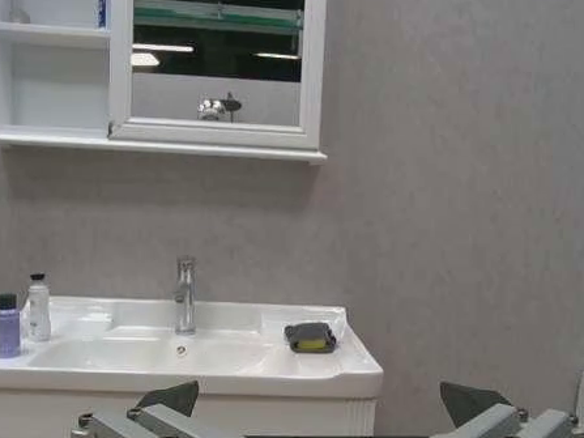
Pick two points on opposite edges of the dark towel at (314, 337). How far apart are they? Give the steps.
True span ≈ 12.0 cm
Edge pixels: (285, 337), (335, 337)
Span in the image = 335 − 285 = 50 px
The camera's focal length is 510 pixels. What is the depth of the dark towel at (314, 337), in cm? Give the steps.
Depth = focal length × true span / span in the image = 510 × 12.0 / 50 = 122.4 cm
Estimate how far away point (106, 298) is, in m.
1.309
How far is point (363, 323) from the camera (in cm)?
136.9
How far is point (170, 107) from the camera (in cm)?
118.8
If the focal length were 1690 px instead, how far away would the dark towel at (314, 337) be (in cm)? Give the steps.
Depth = focal length × true span / span in the image = 1690 × 12.0 / 50 = 405.6 cm
